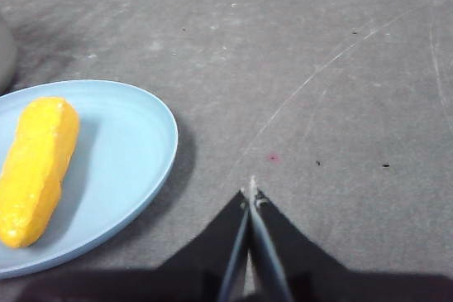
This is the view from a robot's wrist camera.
the corn grasp width = 3.9 centimeters
the plate or the corn in front = the corn
direct distance the plate at (137, 144)–the corn at (34, 167) = 8.2 centimeters
